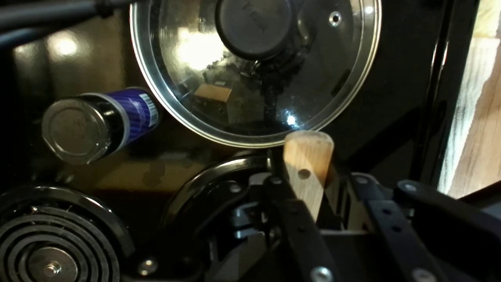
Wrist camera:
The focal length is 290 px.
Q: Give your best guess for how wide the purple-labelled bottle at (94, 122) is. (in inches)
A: 1.7 inches
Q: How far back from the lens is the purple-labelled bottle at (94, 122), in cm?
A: 18.3 centimetres
